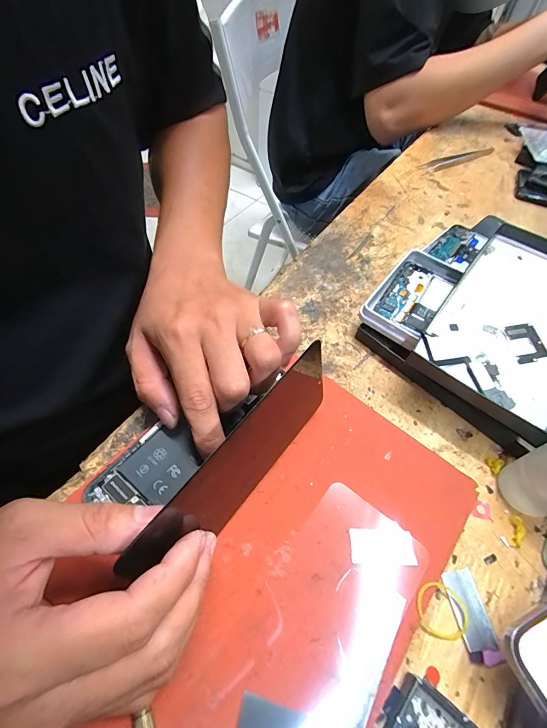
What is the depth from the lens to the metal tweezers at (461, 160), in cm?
50.8
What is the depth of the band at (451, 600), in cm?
19.9
